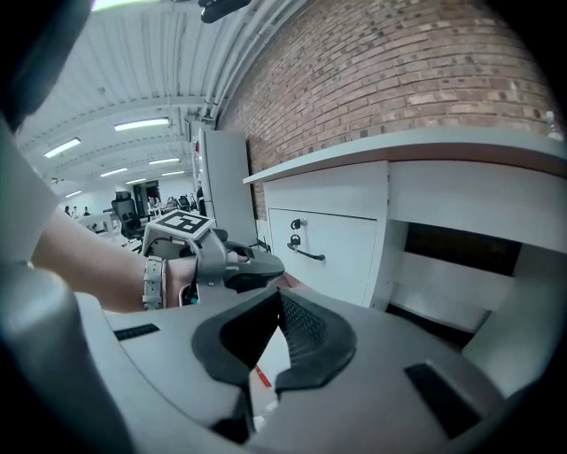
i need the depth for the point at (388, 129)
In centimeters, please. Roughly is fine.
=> 44 cm
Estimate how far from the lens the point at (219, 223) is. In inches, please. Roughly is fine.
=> 59 in
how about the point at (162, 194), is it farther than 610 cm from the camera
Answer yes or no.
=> no
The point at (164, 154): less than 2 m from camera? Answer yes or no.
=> no
